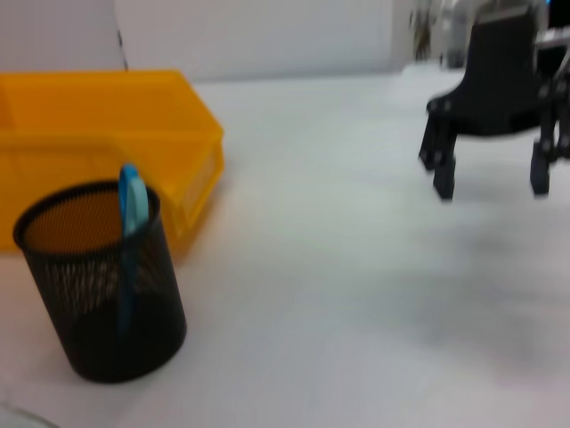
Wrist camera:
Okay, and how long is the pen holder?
13 cm.
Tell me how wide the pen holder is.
8 cm.
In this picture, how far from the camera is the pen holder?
29 cm.
